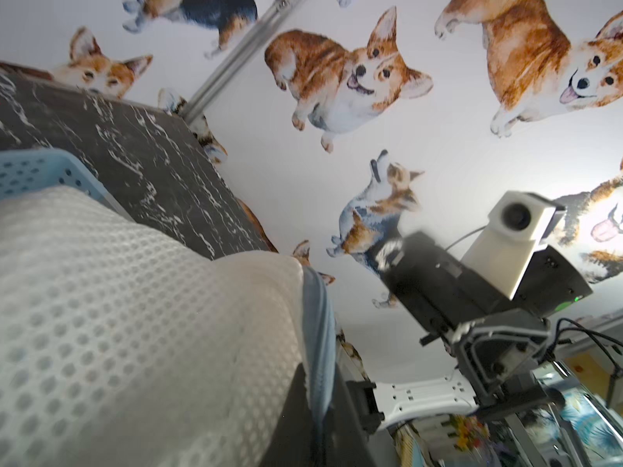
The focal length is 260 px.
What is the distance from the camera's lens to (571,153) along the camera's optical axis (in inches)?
21.91

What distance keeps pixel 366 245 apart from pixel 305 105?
1.286 ft

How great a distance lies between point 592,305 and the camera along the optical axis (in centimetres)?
60.0

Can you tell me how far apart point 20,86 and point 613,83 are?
108.0cm

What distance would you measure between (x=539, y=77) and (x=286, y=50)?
0.591 meters

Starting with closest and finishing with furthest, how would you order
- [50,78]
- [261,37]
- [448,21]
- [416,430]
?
[50,78] → [448,21] → [261,37] → [416,430]

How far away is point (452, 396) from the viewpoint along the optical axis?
46.1cm

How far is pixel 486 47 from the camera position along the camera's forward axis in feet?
1.844

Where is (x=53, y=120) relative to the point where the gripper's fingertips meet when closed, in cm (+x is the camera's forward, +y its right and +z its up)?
(32.9, -41.3, 21.8)

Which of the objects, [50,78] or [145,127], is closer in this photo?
[50,78]

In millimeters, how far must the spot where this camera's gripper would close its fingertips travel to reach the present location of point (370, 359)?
787

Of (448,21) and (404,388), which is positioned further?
(448,21)

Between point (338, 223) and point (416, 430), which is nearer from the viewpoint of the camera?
point (338, 223)

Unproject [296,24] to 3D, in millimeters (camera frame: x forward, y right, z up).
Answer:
(656, -36, 499)

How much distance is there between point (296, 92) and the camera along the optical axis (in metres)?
0.692

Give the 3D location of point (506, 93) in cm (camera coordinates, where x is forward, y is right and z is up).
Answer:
(56.9, 44.1, 29.7)

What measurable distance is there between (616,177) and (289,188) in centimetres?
75.6

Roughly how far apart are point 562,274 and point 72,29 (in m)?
0.767

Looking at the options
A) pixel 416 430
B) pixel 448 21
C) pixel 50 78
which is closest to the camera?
pixel 50 78

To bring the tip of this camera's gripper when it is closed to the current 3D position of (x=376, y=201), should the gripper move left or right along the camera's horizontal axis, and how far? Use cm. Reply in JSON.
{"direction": "right", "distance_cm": 17.3}

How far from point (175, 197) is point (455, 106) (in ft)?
2.174

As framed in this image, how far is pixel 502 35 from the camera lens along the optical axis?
1.805 feet

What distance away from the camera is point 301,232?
77.2cm

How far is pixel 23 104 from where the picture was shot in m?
0.399

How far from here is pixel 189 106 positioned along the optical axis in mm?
753

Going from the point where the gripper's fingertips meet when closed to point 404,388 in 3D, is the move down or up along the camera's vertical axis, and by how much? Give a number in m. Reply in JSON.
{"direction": "down", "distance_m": 0.218}

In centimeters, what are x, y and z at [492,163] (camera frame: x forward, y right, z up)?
(60.4, 43.1, 15.6)
